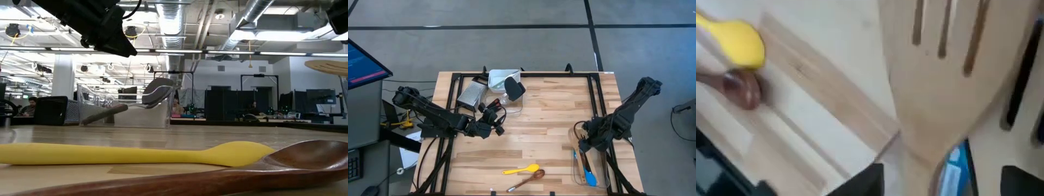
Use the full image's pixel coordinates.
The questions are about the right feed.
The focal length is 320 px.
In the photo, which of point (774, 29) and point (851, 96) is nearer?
point (851, 96)

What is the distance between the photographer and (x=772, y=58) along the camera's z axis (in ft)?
1.037

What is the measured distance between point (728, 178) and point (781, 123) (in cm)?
12.2

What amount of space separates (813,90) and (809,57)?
2.9cm

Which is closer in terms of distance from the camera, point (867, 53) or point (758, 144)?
point (867, 53)

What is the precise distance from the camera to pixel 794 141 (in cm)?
31.9

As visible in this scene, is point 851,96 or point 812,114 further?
point 812,114

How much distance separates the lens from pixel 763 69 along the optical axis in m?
0.325

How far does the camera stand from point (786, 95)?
1.032ft

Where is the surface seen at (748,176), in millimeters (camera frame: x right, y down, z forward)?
(-133, 87, 367)

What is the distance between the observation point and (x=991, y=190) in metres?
0.119

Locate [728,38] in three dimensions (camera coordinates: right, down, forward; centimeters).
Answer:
(-13.7, -5.8, 33.9)

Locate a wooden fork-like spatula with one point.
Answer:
[937, 53]

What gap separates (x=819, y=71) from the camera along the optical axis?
0.287m

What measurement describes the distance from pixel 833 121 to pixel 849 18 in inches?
3.48

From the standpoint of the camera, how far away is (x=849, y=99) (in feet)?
0.897

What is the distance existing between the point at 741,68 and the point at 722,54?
35 mm

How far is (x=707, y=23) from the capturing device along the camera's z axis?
35.6 cm
